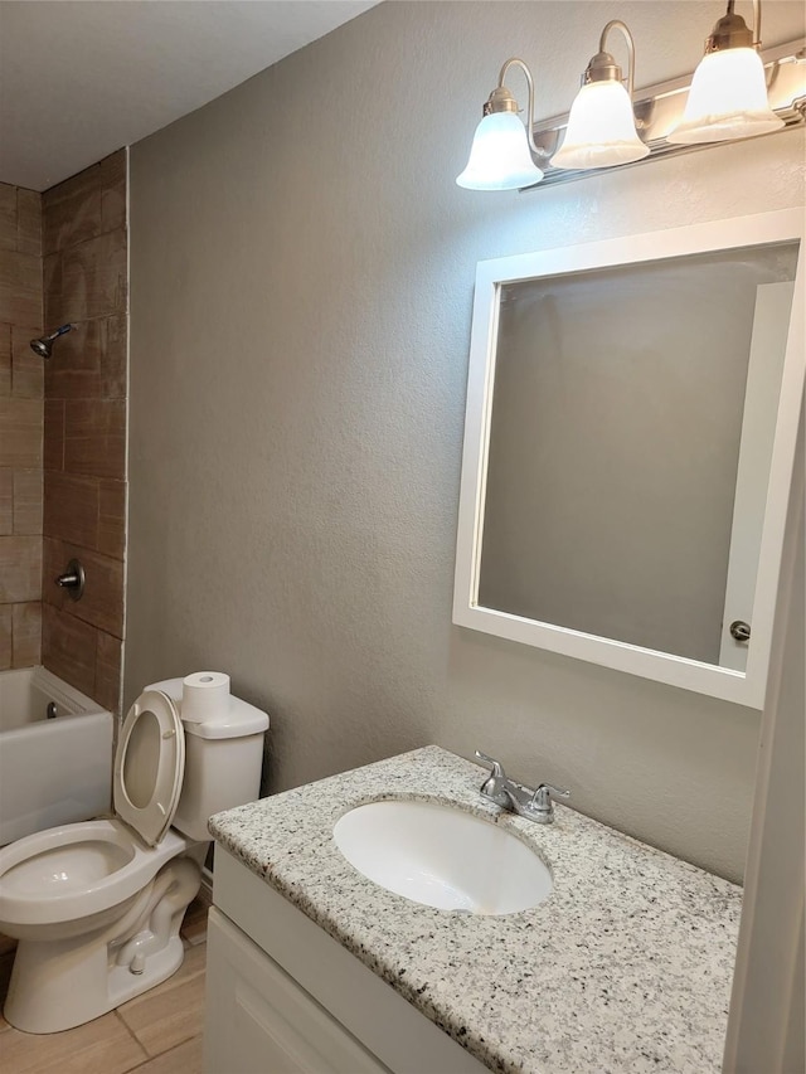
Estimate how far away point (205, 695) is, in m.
1.994
